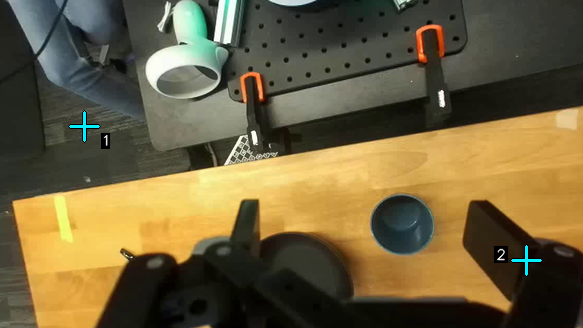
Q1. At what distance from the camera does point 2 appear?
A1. 122 mm

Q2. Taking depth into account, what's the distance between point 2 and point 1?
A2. 1754 mm

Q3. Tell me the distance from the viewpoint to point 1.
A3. 1594 mm

